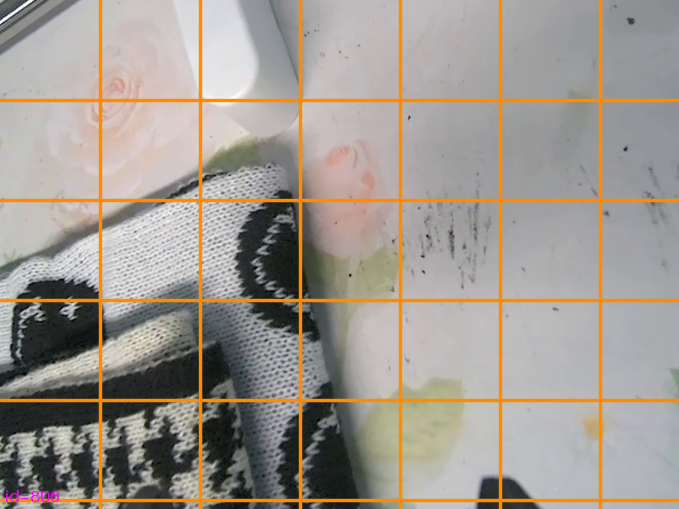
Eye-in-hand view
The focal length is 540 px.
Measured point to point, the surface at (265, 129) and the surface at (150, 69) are 8.7 cm apart.
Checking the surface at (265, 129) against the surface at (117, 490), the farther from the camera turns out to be the surface at (265, 129).
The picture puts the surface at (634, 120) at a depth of 21.3 cm.
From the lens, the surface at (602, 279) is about 21.3 cm away.
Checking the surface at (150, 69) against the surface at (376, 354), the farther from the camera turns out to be the surface at (150, 69).
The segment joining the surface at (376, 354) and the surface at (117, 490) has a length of 11.0 cm.
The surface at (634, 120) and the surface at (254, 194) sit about 15.2 cm from each other.
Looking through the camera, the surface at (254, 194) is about 22.9 cm away.
